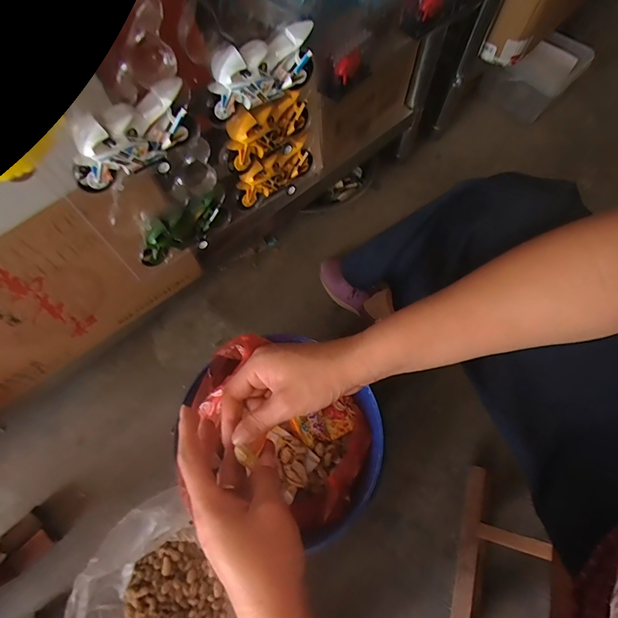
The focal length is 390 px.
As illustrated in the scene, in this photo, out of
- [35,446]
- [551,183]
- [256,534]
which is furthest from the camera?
[35,446]

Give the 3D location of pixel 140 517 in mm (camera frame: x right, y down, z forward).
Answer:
(-237, 293, 554)

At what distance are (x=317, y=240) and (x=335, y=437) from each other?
0.475 meters

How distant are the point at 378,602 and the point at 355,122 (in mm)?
812

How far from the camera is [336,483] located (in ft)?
1.653

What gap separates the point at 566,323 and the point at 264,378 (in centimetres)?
22.6

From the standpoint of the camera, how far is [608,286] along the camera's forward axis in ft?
0.851

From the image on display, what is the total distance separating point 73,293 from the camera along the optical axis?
1.680ft

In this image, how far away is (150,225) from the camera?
1.338 feet

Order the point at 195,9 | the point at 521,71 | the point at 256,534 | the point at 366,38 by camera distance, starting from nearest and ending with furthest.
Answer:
the point at 256,534 < the point at 195,9 < the point at 366,38 < the point at 521,71

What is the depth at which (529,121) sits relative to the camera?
3.287 ft

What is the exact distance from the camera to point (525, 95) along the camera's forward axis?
958 millimetres

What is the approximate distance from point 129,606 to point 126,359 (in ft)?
1.357

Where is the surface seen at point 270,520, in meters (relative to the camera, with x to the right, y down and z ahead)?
(-0.025, 0.137, 0.254)

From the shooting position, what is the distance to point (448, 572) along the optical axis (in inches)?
25.49

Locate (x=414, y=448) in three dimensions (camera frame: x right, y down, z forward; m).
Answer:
(0.185, 0.247, 0.694)

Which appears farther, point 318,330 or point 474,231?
point 318,330

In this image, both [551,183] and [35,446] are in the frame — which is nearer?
[551,183]

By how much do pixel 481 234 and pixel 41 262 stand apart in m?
0.463

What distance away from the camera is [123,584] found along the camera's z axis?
61.4 centimetres

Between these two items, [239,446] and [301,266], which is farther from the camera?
[301,266]

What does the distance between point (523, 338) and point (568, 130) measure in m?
0.982

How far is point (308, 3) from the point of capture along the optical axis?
1.133 ft
